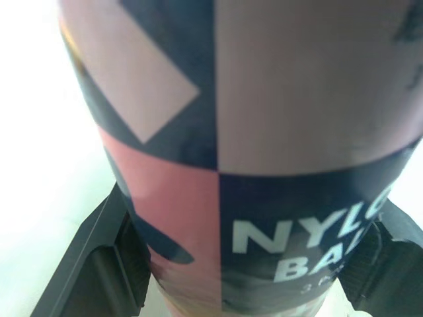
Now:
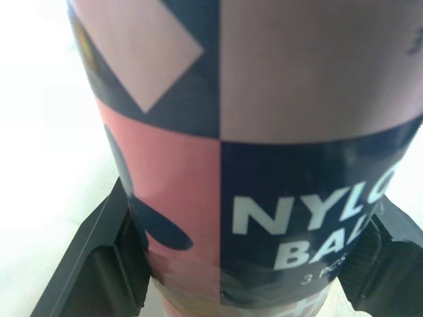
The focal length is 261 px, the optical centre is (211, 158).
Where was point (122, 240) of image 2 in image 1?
on the gripper
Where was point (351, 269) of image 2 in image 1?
on the gripper
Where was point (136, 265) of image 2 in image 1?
on the gripper
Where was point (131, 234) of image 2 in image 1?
on the gripper
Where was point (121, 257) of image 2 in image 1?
on the gripper
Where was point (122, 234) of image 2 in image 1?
on the gripper
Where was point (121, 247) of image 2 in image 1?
on the gripper
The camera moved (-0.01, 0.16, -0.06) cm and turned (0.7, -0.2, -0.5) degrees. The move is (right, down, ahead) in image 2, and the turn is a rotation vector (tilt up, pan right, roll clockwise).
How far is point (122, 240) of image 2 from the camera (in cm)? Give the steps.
Same point in image 1: it moves with the camera, so can't triangulate
Estimated depth ≈ 6.0 cm
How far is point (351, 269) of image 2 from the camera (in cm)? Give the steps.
Same point in image 1: it moves with the camera, so can't triangulate
Estimated depth ≈ 6.6 cm
